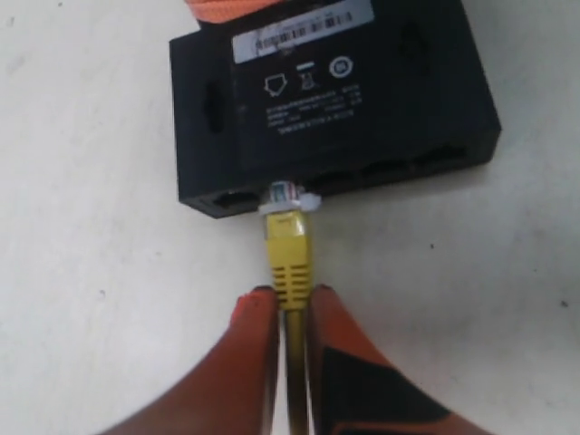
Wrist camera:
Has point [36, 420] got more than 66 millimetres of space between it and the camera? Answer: yes
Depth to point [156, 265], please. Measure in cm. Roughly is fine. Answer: 15 centimetres
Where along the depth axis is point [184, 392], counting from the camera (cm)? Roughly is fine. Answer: 7 centimetres
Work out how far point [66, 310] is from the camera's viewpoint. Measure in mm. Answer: 159 millimetres
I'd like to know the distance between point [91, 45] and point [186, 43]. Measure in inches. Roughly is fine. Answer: 3 inches
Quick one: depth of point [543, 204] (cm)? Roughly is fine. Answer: 12 centimetres
